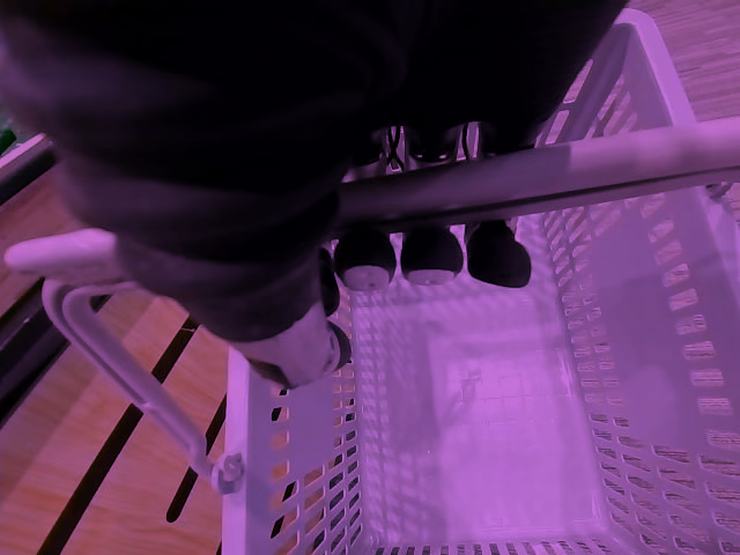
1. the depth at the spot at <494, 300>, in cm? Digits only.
34.2
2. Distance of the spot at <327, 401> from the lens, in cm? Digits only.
27.8
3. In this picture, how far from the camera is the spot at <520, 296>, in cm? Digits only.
33.6
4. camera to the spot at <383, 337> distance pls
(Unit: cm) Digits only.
35.1
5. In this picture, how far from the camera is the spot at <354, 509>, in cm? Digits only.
29.3
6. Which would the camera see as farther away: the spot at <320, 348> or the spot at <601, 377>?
spot at <601, 377>
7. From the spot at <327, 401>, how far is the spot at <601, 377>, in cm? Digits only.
21.5
